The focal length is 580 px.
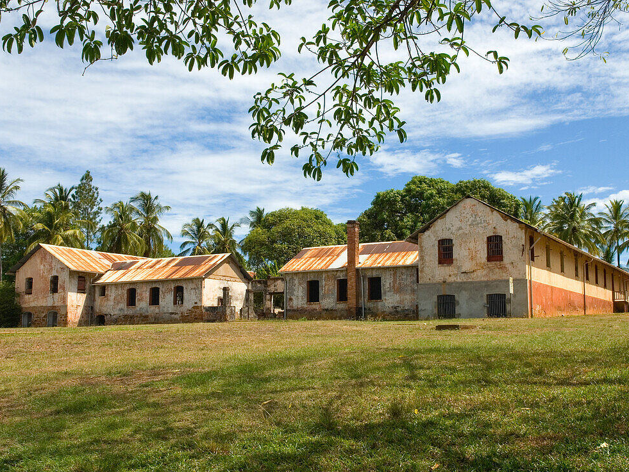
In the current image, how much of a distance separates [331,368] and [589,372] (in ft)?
12.1

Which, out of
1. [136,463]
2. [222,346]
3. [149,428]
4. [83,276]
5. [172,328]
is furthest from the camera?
[83,276]

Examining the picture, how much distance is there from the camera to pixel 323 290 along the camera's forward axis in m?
34.0

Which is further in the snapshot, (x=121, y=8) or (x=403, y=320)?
(x=403, y=320)

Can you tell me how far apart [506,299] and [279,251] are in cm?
2600

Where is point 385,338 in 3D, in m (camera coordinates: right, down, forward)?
(1.76, 2.54, 14.21)

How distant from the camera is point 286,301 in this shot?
1373 inches

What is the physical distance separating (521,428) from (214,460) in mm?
2842

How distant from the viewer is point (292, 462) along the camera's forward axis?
505 centimetres

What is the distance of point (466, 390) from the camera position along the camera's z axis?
677 centimetres

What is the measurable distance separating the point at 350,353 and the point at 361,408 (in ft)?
14.4

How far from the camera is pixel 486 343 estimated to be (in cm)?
1132

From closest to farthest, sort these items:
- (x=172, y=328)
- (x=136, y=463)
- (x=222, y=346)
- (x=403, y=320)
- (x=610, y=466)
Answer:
(x=610, y=466) < (x=136, y=463) < (x=222, y=346) < (x=172, y=328) < (x=403, y=320)

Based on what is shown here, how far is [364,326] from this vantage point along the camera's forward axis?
21579 mm

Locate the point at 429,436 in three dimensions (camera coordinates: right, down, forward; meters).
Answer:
(1.07, 1.85, 5.32)

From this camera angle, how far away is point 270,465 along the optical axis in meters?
5.03

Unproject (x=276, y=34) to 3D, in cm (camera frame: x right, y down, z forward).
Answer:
(-42, -223, 639)

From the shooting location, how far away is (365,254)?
112ft

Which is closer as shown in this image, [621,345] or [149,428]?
[149,428]

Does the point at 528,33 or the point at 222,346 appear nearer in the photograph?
the point at 528,33

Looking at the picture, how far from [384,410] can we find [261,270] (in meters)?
41.8

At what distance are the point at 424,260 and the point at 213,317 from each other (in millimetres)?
13725

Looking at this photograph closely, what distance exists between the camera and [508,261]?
2666 centimetres
